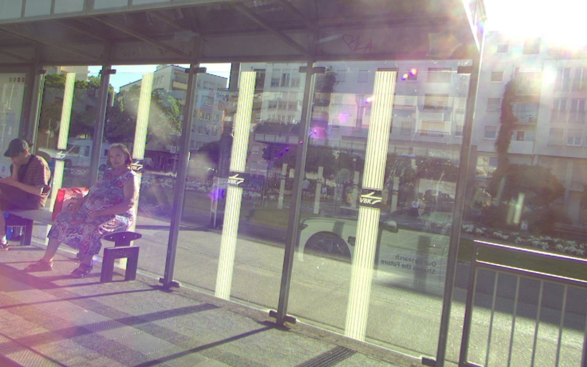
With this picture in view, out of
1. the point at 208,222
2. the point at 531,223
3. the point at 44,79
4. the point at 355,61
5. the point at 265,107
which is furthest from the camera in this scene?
the point at 265,107

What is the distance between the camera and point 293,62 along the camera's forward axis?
4104 millimetres

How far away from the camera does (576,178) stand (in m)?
45.8

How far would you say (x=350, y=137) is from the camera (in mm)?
55065

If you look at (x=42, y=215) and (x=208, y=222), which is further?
(x=208, y=222)

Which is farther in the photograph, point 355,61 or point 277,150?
point 277,150

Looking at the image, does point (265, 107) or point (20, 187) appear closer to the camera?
point (20, 187)

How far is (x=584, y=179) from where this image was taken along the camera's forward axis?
45.5 m

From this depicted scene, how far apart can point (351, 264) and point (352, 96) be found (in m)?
47.4

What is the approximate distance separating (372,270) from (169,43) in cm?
614

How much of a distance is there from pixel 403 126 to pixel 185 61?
164 ft

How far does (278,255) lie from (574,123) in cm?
4527

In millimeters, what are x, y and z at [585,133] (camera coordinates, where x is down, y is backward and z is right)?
(-4463, -44659, 26670)

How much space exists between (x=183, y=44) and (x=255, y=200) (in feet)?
58.0

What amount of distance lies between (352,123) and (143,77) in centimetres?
5124

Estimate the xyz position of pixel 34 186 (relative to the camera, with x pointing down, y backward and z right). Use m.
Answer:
(0.03, -5.07, -3.00)

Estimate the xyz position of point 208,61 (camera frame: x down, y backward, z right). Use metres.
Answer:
(-1.15, -4.42, -0.84)

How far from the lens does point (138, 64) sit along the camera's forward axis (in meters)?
4.85

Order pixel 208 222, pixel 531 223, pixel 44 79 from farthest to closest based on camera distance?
pixel 531 223 → pixel 208 222 → pixel 44 79

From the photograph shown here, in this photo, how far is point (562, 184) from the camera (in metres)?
46.2

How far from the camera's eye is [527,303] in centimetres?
811

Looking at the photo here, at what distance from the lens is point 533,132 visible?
159 ft

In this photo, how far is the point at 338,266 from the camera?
28.9 feet
